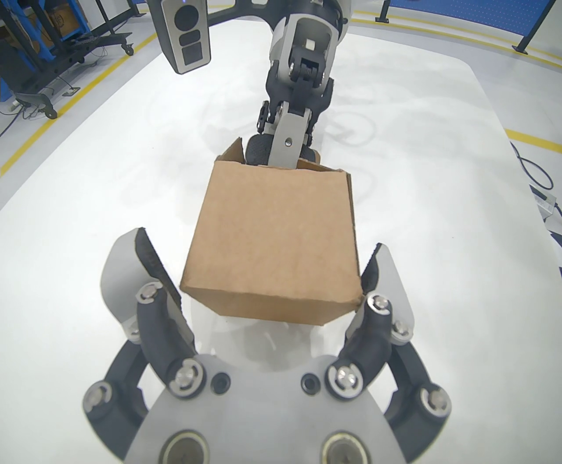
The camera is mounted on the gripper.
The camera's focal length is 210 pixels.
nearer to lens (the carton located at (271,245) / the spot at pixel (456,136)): the carton located at (271,245)
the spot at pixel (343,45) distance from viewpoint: 0.40 meters
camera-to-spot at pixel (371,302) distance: 0.08 meters
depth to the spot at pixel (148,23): 2.26 meters
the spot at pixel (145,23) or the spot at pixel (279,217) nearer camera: the spot at pixel (279,217)
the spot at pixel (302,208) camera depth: 0.11 meters
